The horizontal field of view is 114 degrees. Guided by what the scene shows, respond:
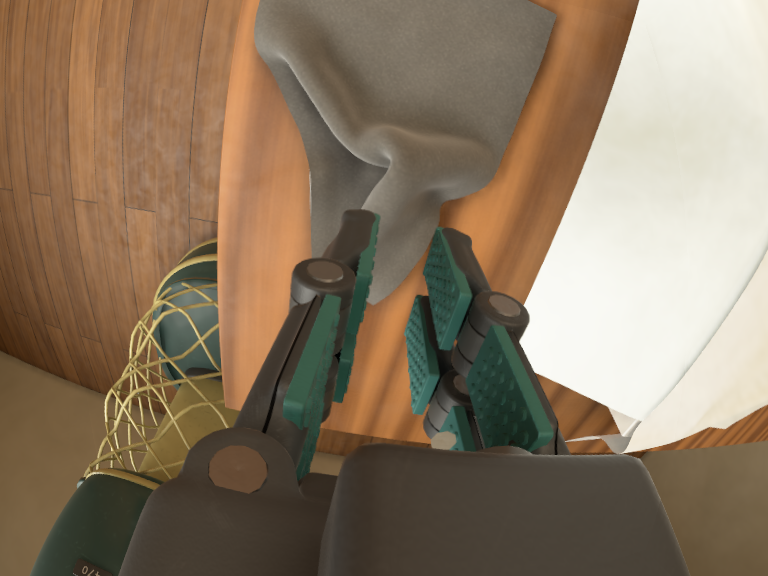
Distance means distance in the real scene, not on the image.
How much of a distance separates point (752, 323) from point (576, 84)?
0.719ft

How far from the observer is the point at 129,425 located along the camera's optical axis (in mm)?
803

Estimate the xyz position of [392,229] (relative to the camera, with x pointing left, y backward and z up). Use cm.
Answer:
(-0.5, -23.7, 3.6)

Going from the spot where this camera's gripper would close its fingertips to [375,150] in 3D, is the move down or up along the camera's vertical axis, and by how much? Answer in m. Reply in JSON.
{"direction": "up", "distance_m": 0.081}

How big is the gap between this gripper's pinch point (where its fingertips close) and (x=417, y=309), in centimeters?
1.6

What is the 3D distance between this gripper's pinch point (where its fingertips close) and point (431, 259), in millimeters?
21

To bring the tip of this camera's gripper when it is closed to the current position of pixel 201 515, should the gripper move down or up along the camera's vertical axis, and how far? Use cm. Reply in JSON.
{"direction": "down", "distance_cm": 2.1}

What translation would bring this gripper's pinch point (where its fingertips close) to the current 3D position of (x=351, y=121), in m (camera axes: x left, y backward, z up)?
(0.022, -0.071, 0.101)

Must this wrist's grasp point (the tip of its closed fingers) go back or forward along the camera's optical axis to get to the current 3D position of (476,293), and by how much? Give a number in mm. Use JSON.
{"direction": "back", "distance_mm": 29}

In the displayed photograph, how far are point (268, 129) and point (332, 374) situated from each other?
19.1cm

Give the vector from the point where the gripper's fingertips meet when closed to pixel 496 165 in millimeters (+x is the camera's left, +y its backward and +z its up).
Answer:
(-70, -100, 85)

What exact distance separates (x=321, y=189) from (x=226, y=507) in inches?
8.76

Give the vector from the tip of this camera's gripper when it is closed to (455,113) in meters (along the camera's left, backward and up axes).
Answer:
(-0.041, -0.088, 0.115)

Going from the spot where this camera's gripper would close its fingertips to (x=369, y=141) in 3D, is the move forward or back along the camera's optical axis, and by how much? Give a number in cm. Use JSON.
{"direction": "forward", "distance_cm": 6.6}

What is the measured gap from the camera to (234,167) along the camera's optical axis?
24.6 centimetres

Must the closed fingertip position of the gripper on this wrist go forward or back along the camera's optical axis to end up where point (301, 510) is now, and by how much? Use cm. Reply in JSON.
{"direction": "back", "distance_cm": 9.4}

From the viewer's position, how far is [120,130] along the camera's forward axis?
0.88 meters

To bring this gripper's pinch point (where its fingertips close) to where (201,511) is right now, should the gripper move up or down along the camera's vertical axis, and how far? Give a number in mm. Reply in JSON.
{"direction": "down", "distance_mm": 21}

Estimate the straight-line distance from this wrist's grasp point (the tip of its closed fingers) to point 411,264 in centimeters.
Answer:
13.2

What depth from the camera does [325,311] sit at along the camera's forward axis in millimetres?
82
